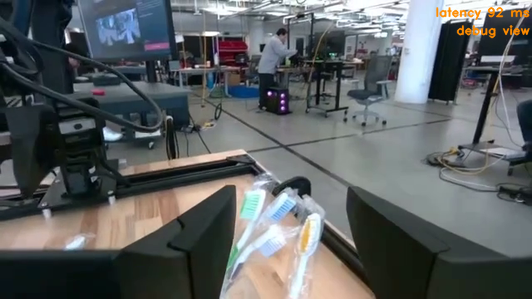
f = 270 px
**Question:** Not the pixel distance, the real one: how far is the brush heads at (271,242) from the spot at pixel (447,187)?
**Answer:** approx. 2.81 m

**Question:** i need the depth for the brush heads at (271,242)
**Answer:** approx. 0.20 m

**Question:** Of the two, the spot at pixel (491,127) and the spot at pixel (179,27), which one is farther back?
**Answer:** the spot at pixel (179,27)

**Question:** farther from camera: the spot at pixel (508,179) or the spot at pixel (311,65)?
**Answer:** the spot at pixel (311,65)

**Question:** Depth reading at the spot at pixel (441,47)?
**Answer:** approx. 5.50 m

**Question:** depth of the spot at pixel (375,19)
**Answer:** approx. 5.55 m

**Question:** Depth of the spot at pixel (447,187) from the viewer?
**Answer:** approx. 2.46 m

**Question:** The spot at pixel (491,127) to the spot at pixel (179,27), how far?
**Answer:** approx. 5.66 m

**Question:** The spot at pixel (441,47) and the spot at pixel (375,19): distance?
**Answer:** approx. 1.47 m

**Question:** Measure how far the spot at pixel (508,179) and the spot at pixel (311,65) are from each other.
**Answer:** approx. 3.35 m

